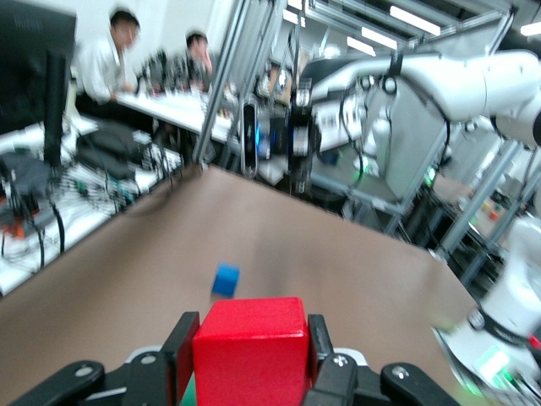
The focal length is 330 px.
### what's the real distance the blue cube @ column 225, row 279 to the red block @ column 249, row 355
61.4 cm

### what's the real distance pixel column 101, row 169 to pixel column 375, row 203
184.7 cm

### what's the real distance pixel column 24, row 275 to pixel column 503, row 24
246.8 cm

